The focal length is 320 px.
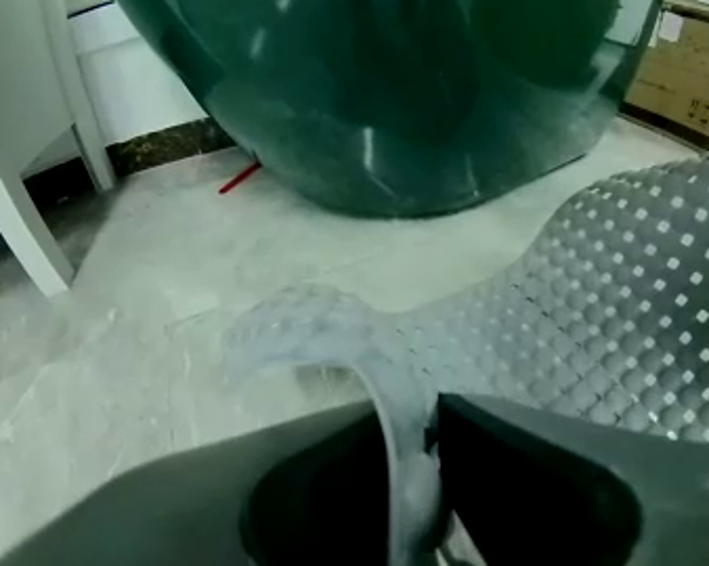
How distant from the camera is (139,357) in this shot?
382 millimetres

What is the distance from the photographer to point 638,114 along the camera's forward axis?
0.88 m

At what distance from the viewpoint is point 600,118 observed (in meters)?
0.53

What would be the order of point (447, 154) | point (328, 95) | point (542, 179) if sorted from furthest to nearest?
point (542, 179) > point (447, 154) > point (328, 95)

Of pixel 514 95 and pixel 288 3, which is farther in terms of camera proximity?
pixel 514 95

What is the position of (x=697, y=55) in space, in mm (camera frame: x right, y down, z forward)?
(1203, -804, 539)

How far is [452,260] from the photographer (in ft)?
1.45

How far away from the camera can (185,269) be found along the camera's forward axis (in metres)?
0.49

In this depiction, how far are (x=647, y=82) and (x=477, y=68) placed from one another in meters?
1.25

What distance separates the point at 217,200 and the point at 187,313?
0.996 feet

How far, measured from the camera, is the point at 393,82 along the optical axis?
304 mm

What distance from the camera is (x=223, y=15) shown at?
0.814 ft

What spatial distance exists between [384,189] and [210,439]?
37.7 cm

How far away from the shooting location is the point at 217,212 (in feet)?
1.98

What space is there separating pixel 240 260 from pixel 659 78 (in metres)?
1.57

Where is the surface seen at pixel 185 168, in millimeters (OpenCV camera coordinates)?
(-451, -284, 778)

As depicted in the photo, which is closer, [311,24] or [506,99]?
[311,24]

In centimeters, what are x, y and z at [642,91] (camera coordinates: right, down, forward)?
(115.9, -77.6, 81.3)

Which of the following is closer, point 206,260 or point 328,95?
point 328,95

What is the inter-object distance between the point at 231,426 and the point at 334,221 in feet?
1.15

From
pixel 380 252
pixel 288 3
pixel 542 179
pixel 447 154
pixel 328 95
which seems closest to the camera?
pixel 288 3

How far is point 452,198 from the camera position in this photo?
48.5 cm

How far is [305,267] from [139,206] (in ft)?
1.58
